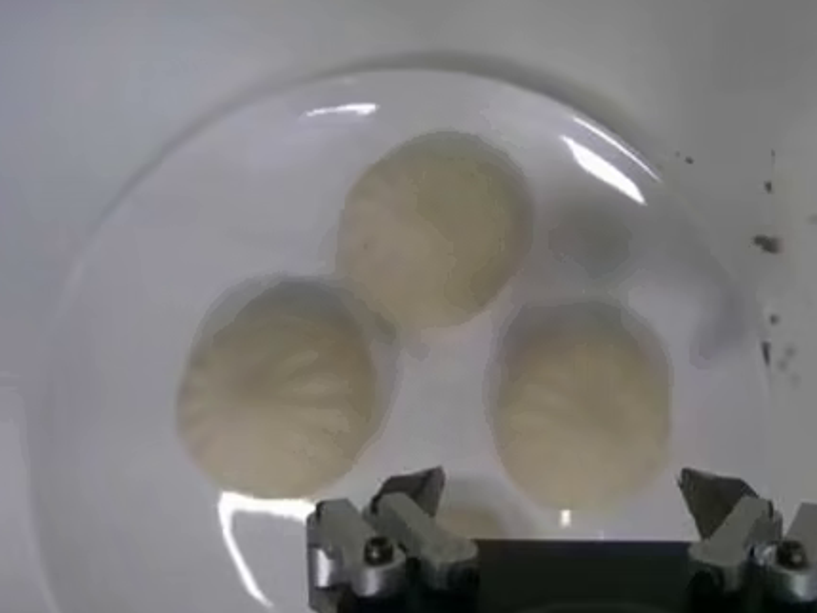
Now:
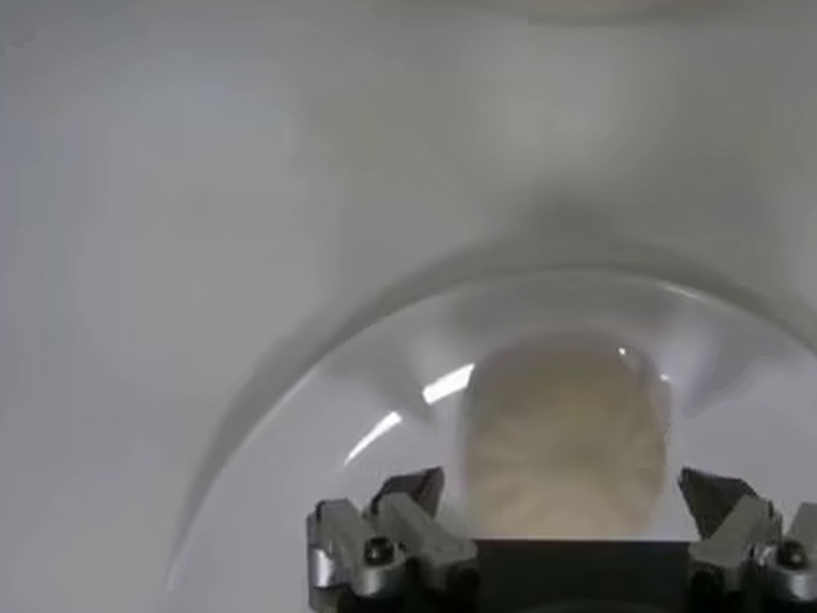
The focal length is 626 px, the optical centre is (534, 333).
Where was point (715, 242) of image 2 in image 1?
[582, 79]
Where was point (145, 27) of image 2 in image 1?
out of view
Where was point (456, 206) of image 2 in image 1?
[346, 21]
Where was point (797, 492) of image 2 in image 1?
[635, 300]
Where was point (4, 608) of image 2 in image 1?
out of view
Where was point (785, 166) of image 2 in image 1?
[652, 19]
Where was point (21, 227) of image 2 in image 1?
out of view
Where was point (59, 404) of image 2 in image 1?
out of view
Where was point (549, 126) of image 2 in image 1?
out of view
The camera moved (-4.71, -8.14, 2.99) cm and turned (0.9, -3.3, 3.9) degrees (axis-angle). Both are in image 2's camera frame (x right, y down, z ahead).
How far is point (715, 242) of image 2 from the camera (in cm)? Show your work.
Match in image 1: (582, 79)
Lens distortion: small
Without the rotation = (582, 79) rotated by (-0.9, 3.3, -3.9) degrees = (601, 85)
Shift in y = 85 - 242 = -157 px
Pixels from centre = 85 - 333 = -248 px
Depth = (focal length * move down - pixels from centre * move ahead) / shift = (626 * (-8.14) - (-248) * 2.99) / (-157) = (-5095.64 - (-741.52)) / (-157) = -4354.12 / (-157) = 27.7 cm
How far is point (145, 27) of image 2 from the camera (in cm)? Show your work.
Match in image 1: out of view, so can't triangulate
Depth ~ 26.5 cm
